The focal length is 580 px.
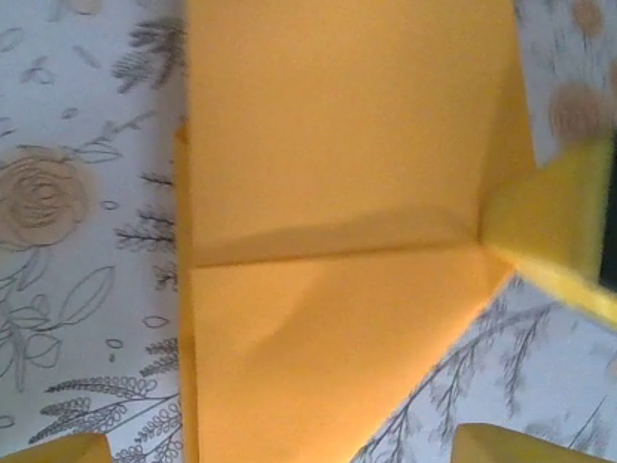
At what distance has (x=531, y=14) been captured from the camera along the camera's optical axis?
0.850 ft

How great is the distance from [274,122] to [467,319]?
0.243ft

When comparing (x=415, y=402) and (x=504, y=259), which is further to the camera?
(x=415, y=402)

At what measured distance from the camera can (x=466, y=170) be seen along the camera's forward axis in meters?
0.166

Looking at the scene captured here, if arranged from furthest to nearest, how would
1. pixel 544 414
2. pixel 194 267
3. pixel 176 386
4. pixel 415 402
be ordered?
pixel 544 414 → pixel 415 402 → pixel 176 386 → pixel 194 267

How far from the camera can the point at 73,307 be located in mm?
159

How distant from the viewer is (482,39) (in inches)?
6.87

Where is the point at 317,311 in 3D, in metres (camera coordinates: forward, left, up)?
(0.148, -0.002, -0.021)

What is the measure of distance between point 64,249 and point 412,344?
0.328 feet

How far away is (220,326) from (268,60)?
7.4 centimetres

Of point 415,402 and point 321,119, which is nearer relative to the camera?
point 321,119

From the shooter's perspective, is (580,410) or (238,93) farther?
(580,410)

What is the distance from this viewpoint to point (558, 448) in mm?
82

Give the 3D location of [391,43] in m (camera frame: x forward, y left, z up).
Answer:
(0.170, -0.024, 0.054)

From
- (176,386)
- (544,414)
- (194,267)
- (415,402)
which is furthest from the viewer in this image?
(544,414)

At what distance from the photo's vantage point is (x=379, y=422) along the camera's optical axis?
15.1 cm

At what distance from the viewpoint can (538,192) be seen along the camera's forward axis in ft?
0.471

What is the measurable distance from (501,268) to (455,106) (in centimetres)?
4.8

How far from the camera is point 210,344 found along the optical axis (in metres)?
0.145

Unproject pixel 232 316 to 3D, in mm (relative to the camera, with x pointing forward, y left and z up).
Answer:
(145, 19, -21)

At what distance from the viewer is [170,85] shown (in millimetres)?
184

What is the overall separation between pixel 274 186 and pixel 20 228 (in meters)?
0.073

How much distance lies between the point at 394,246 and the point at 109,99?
0.318 ft
